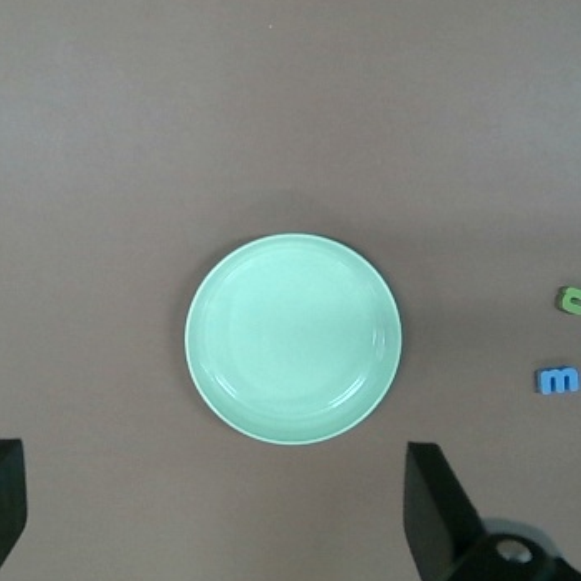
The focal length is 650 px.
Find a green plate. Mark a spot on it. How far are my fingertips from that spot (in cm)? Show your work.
Where the fingertips would meet: at (214, 479), depth ≈ 16.4 cm
Green plate: at (292, 320), depth ≈ 61.5 cm
Forward = object depth - fingertip depth = 61.5 - 16.4 = 45.1 cm
Right of the fingertips ≈ 4.6 cm
Down from the fingertips ≈ 1.9 cm
Total distance = sqrt(forward^2 + right^2 + down^2) = sqrt(45.1^2 + 4.6^2 + 1.9^2) = 45.4 cm
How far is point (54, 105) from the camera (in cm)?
59.6
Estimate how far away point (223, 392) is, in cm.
61.6
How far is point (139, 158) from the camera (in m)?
0.602
